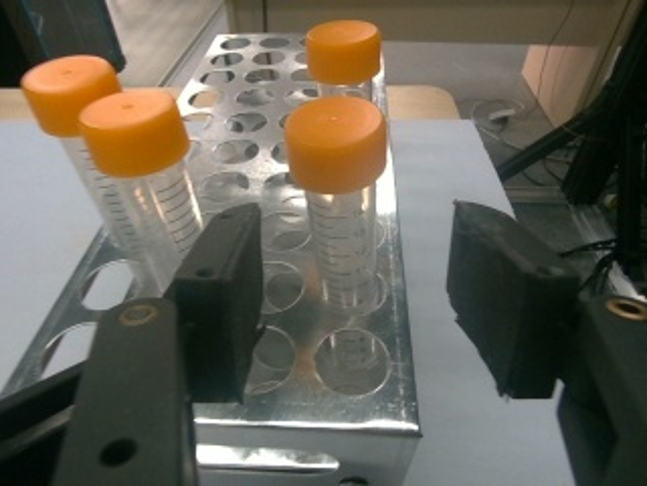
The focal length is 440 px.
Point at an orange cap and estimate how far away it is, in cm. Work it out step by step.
Pixel: (65, 84)
Edge pixels: (38, 118), (98, 57)
Size in pixels = sqrt((98 - 38)^2 + (118 - 57)^2) = 86 px
True size ≈ 2.1 cm
Depth = focal length * true size / size in pixels = 440 * 2.1 / 86 = 10.7 cm
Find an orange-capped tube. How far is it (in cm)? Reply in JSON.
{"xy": [336, 136], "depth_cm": 8.4}
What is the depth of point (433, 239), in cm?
24.6
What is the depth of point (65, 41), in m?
1.481
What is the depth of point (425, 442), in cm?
16.7
